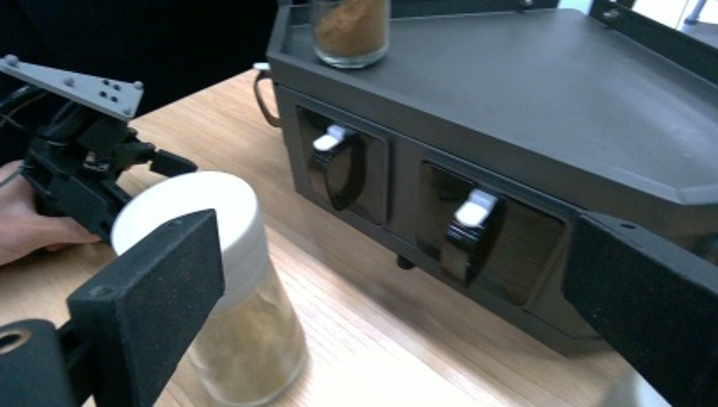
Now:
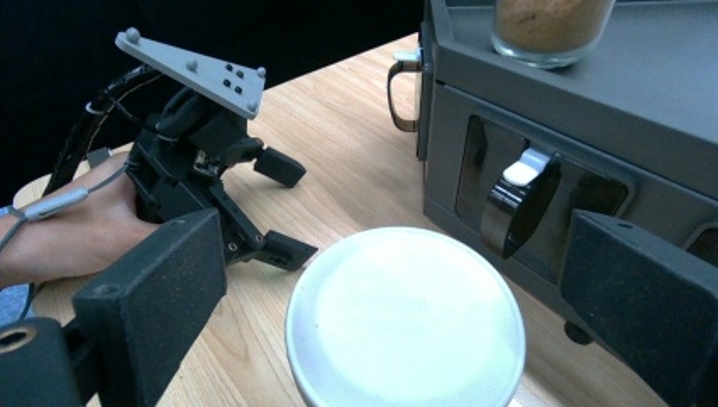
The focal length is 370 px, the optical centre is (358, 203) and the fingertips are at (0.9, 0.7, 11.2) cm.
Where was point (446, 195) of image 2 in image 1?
[301, 172]
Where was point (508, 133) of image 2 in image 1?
[319, 116]
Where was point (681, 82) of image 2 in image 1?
[437, 72]
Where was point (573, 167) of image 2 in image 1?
[362, 134]
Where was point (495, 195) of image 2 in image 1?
[314, 161]
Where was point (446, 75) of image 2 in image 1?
[281, 77]
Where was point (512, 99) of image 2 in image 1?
[320, 90]
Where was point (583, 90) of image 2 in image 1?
[357, 80]
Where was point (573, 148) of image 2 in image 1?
[358, 121]
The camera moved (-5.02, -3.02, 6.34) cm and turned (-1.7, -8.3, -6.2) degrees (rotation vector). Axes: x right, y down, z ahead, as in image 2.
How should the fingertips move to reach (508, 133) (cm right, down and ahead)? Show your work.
Same point in image 1: (319, 116)
Lens distortion: small
Without the rotation = (319, 116) rotated by (1.7, 8.3, 6.2) degrees = (383, 104)
Parallax in x = 383 − 508 = -125 px
Pixels from centre = 383 − 358 = 25 px
Depth = (focal length × move right − pixels from centre × move ahead) ÷ parallax = (370 × (-5.02) − 25 × 6.34) ÷ (-125) = (-1857.4 − 158.5) ÷ (-125) = -2015.9 ÷ (-125) = 16.1 cm
Right of the camera = (x − centre x) × depth ÷ focal length = (508 − 358) × 16.1 ÷ 370 = 6.5 cm
Down from the camera = (y − centre y) × depth ÷ focal length = (133 − 203) × 16.1 ÷ 370 = -3.0 cm
Offset = (right, down, depth) − fingertips = (6.5, -3.0, 16.1) − (0.9, 0.7, 11.2) = (5.6, -3.7, 4.9) cm
Would closing now pinch that exact spot? no
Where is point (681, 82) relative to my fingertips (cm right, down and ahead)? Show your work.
Same point in image 1: (437, 72)
Lens distortion: small
Without the rotation = (437, 72) rotated by (1.7, 8.3, 6.2) degrees = (512, 66)
Parallax in x = 512 − 681 = -169 px
Pixels from centre = 512 − 358 = 154 px
Depth = (focal length × move right − pixels from centre × move ahead) ÷ parallax = (370 × (-5.02) − 154 × 6.34) ÷ (-169) = (-1857.4 − 976.36) ÷ (-169) = -2833.76 ÷ (-169) = 16.8 cm
Right of the camera ≈ 14.8 cm
Down from the camera ≈ -5.6 cm
Offset = (right, down, depth) − fingertips = (14.8, -5.6, 16.8) − (0.9, 0.7, 11.2) = (13.9, -6.3, 5.6) cm
Would closing now pinch that exact spot? no
